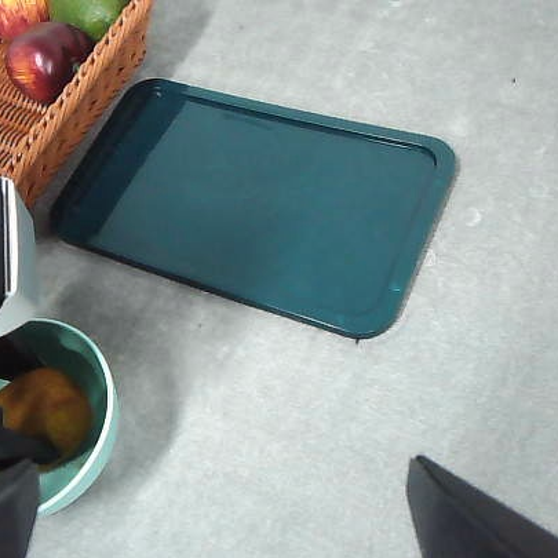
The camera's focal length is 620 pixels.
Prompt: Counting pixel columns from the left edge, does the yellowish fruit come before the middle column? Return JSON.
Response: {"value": "yes"}

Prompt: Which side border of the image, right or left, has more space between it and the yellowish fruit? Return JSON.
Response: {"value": "right"}

